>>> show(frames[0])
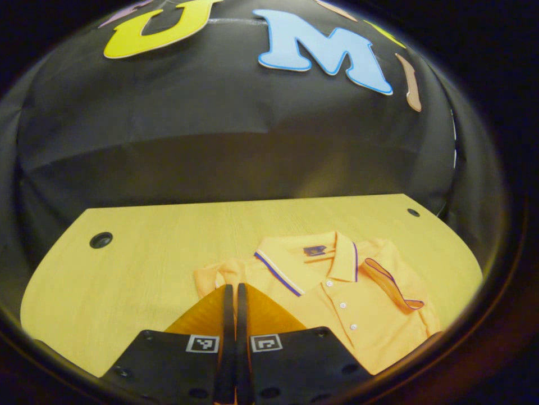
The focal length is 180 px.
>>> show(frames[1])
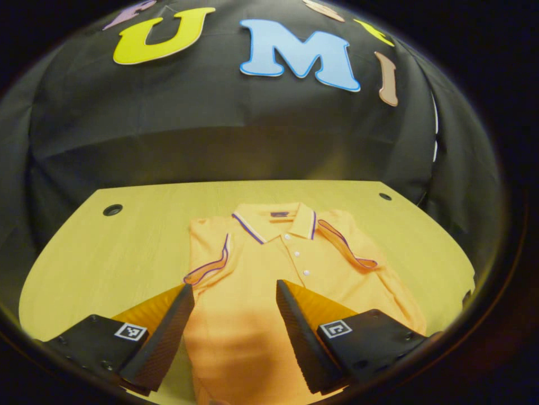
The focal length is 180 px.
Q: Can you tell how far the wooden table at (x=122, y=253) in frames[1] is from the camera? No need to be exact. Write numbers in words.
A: Twenty-two centimetres.
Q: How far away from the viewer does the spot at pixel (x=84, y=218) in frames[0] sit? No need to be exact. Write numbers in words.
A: Twenty-seven centimetres.
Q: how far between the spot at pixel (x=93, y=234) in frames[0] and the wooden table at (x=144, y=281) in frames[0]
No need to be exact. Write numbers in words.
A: Twenty-one centimetres.
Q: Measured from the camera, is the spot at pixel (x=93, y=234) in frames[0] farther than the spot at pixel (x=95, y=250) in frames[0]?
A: Yes.
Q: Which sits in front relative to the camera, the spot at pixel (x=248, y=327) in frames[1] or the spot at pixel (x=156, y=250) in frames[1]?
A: The spot at pixel (x=248, y=327) in frames[1].
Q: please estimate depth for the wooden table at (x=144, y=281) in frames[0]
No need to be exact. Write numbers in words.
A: Nineteen centimetres.
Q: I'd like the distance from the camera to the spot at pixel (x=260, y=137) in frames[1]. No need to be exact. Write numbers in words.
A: Fifty centimetres.
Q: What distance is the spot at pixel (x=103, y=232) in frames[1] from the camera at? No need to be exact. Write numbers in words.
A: Twenty-five centimetres.
